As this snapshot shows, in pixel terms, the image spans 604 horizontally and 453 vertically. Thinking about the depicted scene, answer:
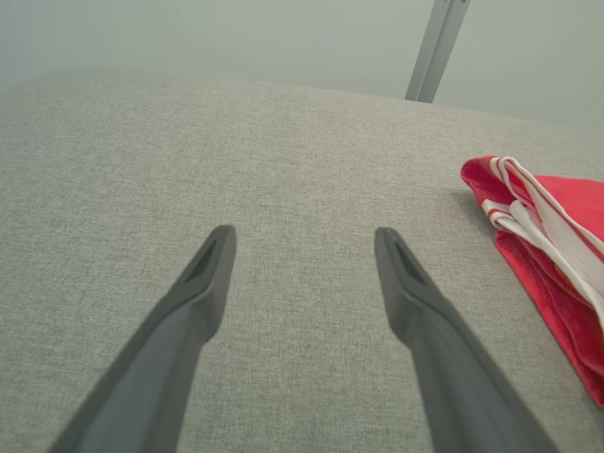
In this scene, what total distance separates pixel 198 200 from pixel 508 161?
0.708 feet

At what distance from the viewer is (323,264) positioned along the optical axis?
220mm

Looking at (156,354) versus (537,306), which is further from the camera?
(537,306)

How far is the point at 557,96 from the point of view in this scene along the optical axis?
2.604 ft

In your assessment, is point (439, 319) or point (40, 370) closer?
point (439, 319)

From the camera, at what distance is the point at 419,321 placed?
0.253 ft

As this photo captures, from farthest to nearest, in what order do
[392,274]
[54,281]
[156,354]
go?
[54,281], [392,274], [156,354]

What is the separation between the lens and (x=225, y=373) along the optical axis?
0.171m

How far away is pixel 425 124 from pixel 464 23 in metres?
0.472

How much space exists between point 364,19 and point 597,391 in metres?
0.717

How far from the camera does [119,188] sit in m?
0.246

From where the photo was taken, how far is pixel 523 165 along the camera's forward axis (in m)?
0.341

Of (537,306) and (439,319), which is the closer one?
(439,319)

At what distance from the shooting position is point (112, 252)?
0.207 metres

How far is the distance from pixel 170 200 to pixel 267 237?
0.077 m

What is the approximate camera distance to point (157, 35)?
2.290ft

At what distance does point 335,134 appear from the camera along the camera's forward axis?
1.125ft

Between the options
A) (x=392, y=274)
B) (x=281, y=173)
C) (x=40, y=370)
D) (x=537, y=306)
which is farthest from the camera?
(x=281, y=173)

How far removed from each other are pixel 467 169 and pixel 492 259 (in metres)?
0.071

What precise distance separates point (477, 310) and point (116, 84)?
43.1 cm

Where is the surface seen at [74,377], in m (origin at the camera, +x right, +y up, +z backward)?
(-0.109, -0.072, -0.160)

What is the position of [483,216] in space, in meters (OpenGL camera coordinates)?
(0.142, 0.008, -0.271)

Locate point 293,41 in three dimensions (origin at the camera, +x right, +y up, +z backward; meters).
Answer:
(-0.018, 0.390, -0.709)
